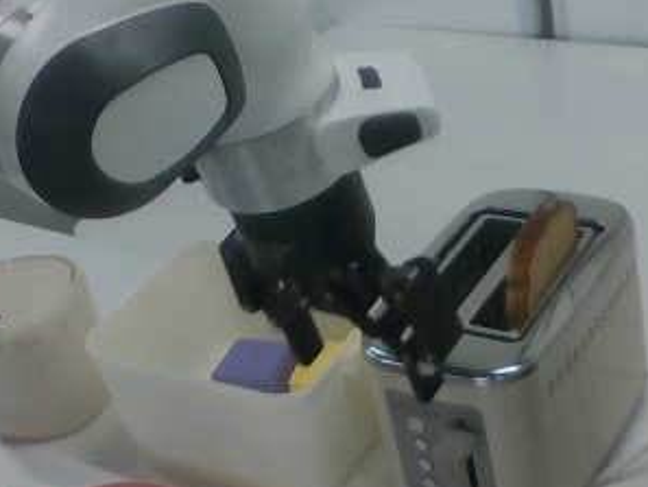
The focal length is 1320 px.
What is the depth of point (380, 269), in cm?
73.1
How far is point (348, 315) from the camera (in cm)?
75.0
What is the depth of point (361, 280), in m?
0.729
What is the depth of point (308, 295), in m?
0.772
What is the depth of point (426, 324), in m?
0.723
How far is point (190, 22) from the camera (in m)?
0.586
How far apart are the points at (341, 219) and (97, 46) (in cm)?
18.6
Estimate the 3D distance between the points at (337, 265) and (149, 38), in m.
0.191
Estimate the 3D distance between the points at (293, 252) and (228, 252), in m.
0.090
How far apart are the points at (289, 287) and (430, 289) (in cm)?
8.6
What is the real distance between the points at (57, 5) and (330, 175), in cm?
17.0
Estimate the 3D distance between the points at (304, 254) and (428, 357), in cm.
9.5
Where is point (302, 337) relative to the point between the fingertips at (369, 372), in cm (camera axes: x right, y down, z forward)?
-4.2, -2.1, 1.2
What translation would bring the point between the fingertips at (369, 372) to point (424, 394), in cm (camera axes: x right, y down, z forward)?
3.0, 1.0, -3.9
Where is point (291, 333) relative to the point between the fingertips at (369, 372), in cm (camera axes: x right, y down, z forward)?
-4.9, -2.4, 0.2
